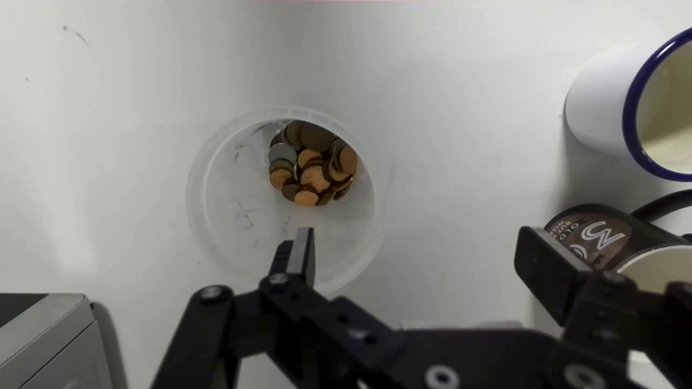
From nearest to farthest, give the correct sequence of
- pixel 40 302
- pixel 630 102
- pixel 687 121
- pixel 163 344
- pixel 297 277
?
pixel 297 277, pixel 630 102, pixel 687 121, pixel 40 302, pixel 163 344

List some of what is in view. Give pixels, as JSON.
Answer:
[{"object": "colourless cup", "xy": [237, 221]}]

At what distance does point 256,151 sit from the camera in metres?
0.317

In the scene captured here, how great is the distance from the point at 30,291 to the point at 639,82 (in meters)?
0.528

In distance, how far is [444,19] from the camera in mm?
282

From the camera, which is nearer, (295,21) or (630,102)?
(630,102)

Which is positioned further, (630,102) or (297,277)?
(630,102)

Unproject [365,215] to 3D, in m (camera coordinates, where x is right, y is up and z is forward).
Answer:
(0.023, -0.020, 0.330)

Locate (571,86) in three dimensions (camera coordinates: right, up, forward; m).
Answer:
(0.182, 0.085, 0.292)

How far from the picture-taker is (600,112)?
0.822 feet

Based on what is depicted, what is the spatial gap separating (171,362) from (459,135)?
27.7 centimetres

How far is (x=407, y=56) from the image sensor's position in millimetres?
291

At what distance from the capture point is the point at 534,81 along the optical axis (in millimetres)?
293

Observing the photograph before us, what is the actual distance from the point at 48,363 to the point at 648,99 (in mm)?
514

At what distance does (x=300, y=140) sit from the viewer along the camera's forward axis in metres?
0.292

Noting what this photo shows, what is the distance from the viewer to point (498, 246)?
33.5 centimetres

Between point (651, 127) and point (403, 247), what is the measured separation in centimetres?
21.9

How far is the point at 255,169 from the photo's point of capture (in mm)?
321
